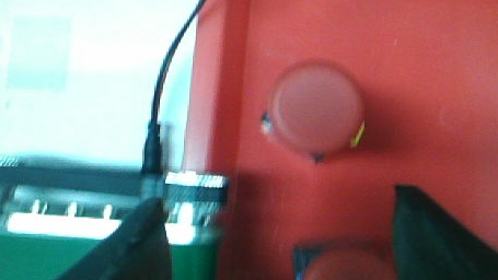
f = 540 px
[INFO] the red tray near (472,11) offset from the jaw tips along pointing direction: 19.4 cm
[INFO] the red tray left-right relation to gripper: right
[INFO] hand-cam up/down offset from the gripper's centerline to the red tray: up by 0.6 cm
